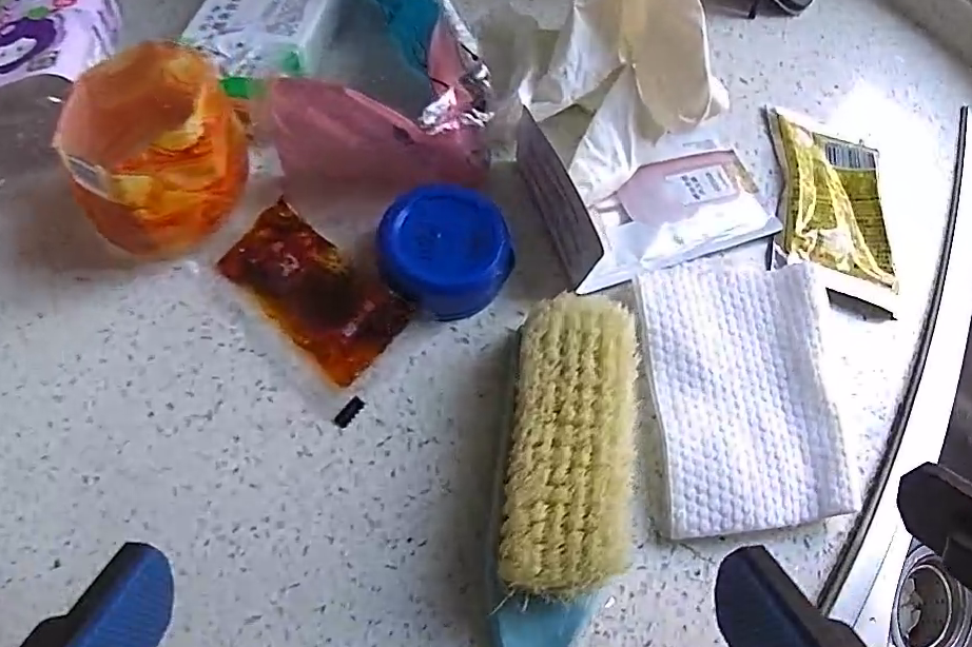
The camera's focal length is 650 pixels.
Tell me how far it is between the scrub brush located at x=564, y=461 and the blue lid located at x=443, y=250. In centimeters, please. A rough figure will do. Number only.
8

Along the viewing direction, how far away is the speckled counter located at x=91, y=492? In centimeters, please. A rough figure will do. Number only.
19

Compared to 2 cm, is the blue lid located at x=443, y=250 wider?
Yes.

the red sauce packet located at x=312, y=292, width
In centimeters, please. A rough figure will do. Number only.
3

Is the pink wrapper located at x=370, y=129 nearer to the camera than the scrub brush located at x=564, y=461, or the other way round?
scrub brush

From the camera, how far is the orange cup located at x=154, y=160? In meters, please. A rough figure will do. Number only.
0.18

